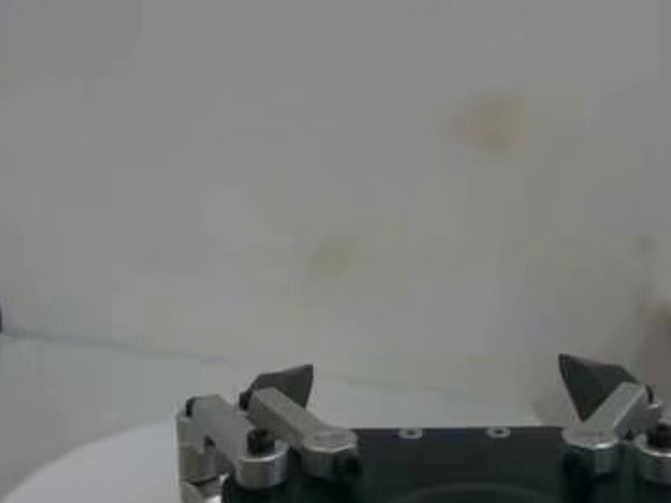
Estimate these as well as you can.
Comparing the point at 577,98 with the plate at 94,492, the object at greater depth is the point at 577,98.
